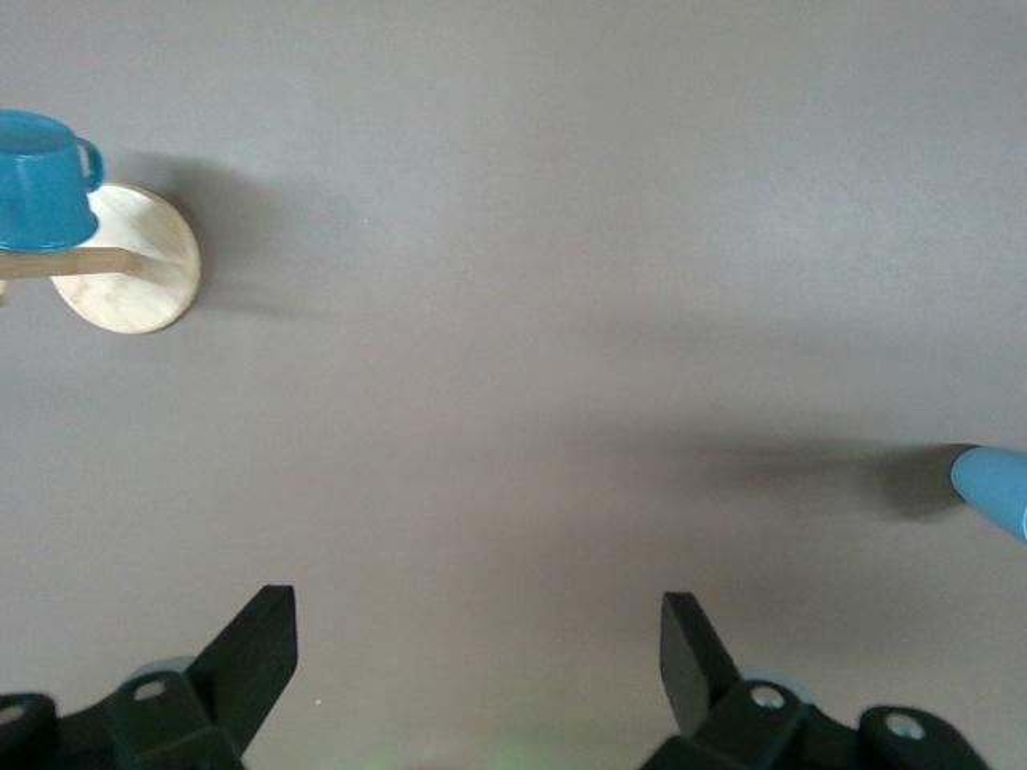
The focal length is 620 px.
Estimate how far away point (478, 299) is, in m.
0.57
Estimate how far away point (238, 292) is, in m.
0.56
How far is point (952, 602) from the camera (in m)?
0.65
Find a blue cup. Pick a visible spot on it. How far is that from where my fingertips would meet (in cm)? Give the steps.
Where the fingertips would meet: at (479, 626), depth ≈ 16.4 cm
Blue cup: at (48, 183), depth ≈ 39.8 cm
Ahead = object depth − fingertip depth = 39.8 − 16.4 = 23.4 cm
Right of the fingertips ≈ -29.3 cm
Down from the fingertips ≈ -19.7 cm
Total distance = √(ahead² + right² + down²) = √(23.4² + (-29.3)² + (-19.7)²) = 42.4 cm
